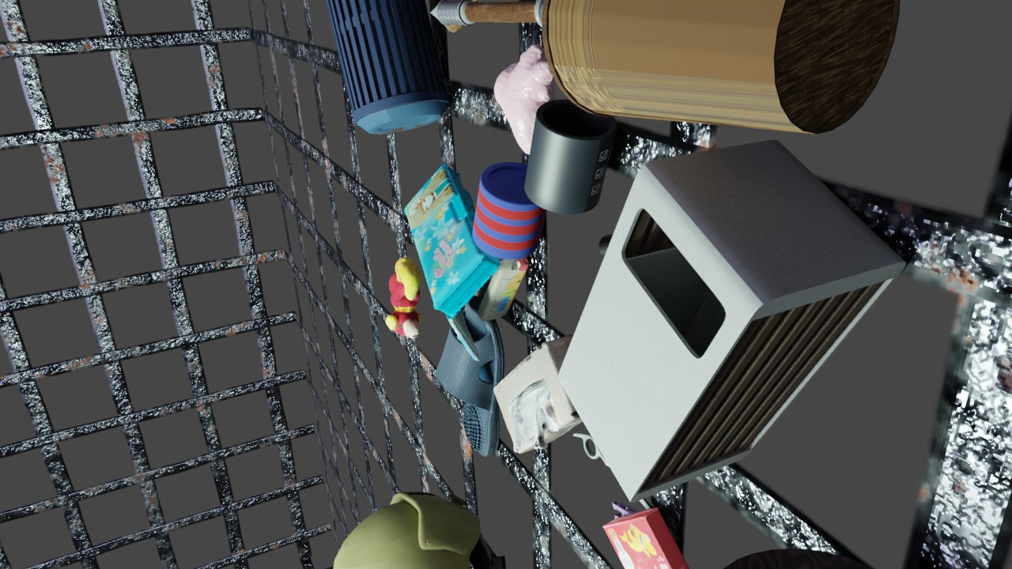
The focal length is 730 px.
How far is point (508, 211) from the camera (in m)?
0.76
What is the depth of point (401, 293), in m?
1.22
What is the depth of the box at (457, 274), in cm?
92.9
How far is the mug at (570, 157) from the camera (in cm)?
66.5
